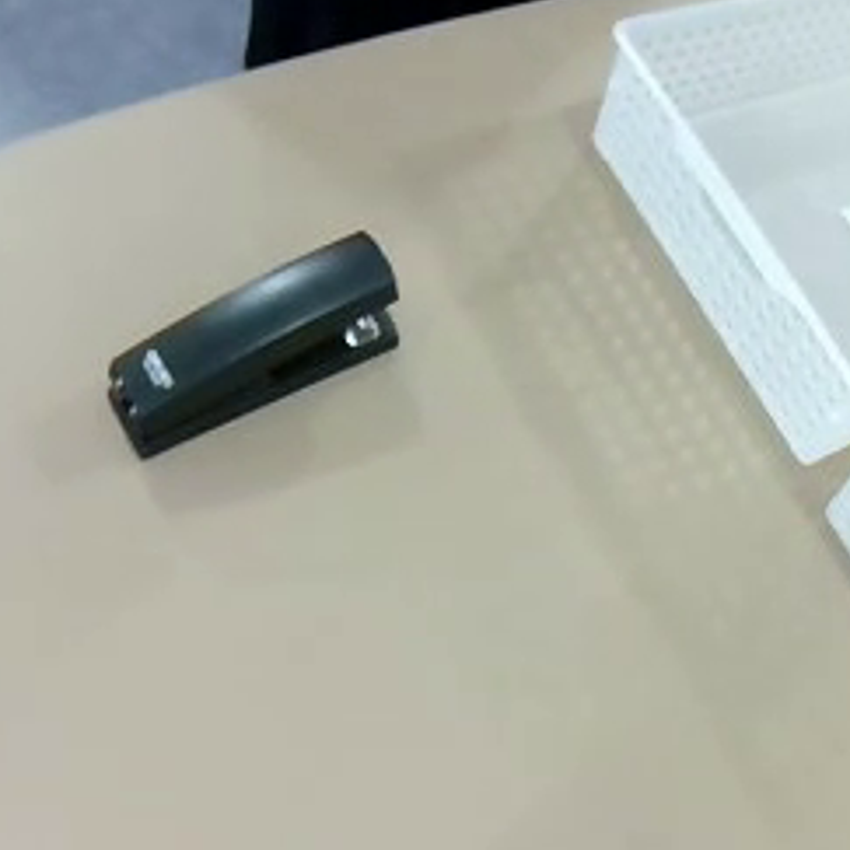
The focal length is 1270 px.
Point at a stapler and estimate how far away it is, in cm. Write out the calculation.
Position in the image: (257, 341)
Edges: (113, 410), (392, 281)
Size in the image = √((392 − 113)² + (410 − 281)²) = 307 px
True size ≈ 11.7 cm
Distance from the camera = focal length × true size / size in the image = 1270 × 11.7 / 307 = 48.4 cm
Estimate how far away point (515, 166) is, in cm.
58.3
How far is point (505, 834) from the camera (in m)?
0.463
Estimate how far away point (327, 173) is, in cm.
55.2
